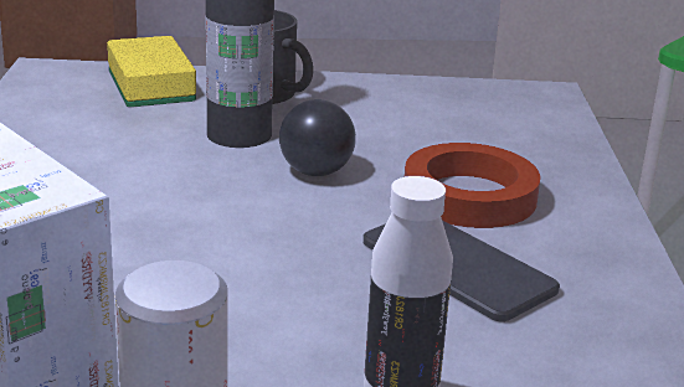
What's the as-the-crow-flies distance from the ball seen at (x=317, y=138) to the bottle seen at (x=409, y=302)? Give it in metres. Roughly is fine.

The distance is about 0.31 m.

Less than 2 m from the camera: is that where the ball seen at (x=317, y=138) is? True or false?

true

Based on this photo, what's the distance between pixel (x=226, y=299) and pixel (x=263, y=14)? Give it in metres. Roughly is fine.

Approximately 0.46 m.

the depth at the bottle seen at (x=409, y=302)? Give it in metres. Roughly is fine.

0.60 m or so.

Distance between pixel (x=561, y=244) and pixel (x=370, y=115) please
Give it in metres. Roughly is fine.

roughly 0.28 m

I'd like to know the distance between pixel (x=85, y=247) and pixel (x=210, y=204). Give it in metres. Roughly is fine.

Looks like 0.35 m.

